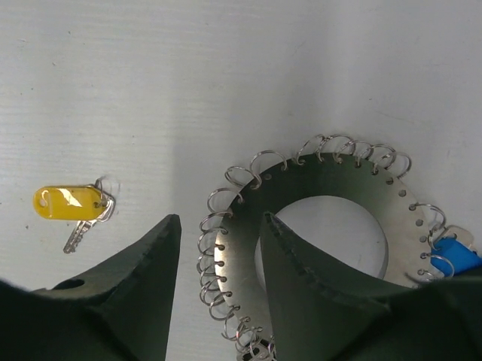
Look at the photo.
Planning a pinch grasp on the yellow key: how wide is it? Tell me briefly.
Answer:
The yellow key is approximately 0.023 m in width.
